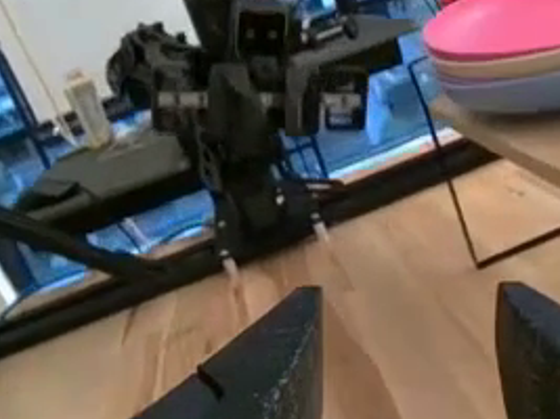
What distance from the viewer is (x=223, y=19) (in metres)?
0.60

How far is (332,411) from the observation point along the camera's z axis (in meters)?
0.46

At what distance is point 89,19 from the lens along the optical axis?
3127 millimetres

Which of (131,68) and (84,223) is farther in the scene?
(84,223)

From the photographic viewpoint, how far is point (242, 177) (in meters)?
0.76

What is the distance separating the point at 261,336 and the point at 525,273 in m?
0.48

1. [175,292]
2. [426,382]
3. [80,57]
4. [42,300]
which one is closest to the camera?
[426,382]

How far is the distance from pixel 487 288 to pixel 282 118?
226mm

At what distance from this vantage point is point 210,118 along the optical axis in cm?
57.0

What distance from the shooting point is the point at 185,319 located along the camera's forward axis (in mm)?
694

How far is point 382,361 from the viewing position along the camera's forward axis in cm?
48.8

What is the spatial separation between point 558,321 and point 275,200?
27.06 inches

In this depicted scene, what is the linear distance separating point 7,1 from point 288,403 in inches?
132.51

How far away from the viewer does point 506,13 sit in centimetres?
46.2

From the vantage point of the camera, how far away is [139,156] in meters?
1.25

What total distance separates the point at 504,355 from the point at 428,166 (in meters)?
0.73

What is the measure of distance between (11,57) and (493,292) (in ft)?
10.16

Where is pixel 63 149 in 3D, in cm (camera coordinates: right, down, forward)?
(-101.3, -28.5, 333.5)

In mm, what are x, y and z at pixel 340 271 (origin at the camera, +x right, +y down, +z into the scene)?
(61, 60, 660)

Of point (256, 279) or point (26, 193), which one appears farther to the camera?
point (26, 193)

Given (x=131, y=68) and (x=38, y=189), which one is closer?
(x=131, y=68)

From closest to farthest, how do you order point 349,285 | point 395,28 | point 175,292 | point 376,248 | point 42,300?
point 349,285 → point 376,248 → point 175,292 → point 42,300 → point 395,28

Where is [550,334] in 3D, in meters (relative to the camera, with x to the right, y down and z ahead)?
(0.034, 0.016, 0.082)
